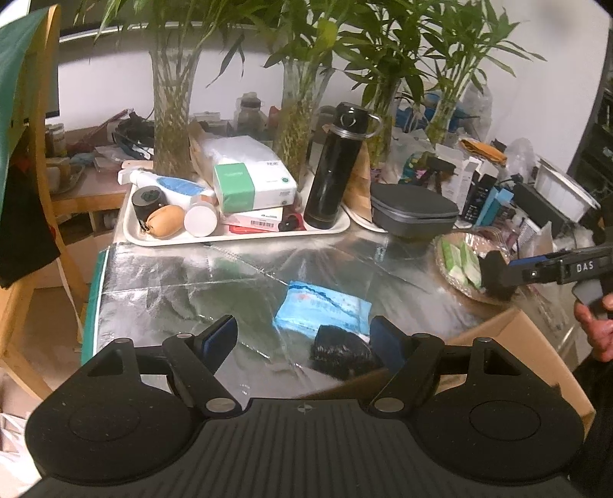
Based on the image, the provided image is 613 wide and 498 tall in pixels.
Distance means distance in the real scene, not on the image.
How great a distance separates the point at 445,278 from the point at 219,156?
0.509m

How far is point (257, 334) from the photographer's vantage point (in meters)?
0.347

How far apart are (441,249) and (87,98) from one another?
3.980ft

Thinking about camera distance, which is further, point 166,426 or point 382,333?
point 382,333

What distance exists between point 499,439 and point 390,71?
0.695 m

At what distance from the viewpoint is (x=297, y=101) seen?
0.502 meters

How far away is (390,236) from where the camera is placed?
0.592 metres

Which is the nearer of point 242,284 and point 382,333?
point 382,333

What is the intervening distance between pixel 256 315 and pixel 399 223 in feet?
1.060

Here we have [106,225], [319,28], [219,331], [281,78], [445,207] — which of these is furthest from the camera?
[281,78]

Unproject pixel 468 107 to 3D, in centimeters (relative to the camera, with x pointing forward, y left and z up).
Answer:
(111.8, -82.4, 74.3)

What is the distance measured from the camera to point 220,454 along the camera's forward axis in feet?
0.142

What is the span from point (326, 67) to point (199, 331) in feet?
1.634

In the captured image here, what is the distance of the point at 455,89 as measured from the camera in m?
0.621

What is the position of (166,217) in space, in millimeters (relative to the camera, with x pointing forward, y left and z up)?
(409, 218, 60)

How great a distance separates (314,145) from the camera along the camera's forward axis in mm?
863

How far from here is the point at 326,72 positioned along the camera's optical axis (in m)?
0.463

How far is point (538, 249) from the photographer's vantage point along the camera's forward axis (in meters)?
0.535

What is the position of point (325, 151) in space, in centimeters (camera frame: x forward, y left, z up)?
(46.9, -3.6, 18.0)

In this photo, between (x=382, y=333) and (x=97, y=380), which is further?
(x=382, y=333)

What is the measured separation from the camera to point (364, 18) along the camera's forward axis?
18.60 inches

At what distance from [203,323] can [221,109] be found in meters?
0.863

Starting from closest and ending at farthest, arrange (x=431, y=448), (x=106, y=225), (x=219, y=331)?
(x=431, y=448)
(x=219, y=331)
(x=106, y=225)
